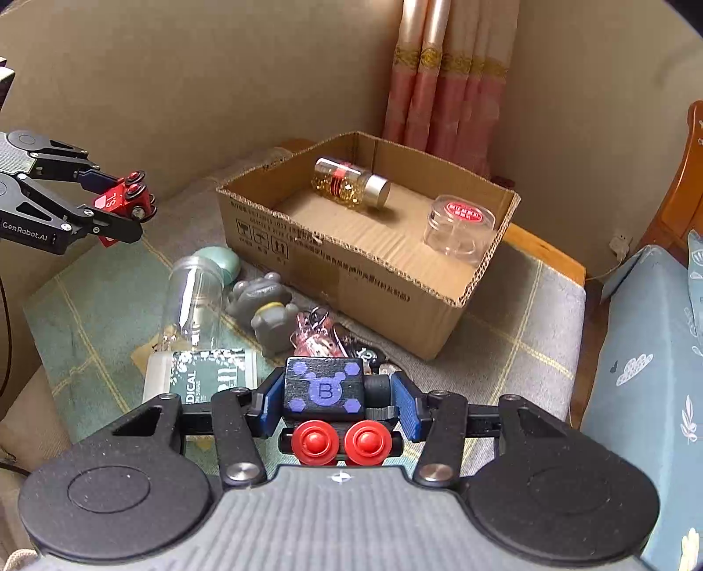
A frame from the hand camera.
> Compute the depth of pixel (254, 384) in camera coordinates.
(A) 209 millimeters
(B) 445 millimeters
(A)
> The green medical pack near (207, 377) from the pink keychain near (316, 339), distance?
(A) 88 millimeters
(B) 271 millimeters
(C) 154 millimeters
(A)
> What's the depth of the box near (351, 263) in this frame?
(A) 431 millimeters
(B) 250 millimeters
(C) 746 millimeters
(B)
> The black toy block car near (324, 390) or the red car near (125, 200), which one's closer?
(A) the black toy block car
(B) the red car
(A)
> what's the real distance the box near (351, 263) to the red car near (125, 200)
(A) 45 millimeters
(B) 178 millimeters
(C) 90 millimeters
(B)
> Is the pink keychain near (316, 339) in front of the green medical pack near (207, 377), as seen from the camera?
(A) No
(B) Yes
(A)
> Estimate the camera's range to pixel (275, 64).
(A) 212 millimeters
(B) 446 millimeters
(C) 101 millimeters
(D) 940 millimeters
(B)
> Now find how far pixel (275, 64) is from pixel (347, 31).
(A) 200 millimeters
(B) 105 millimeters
(A)
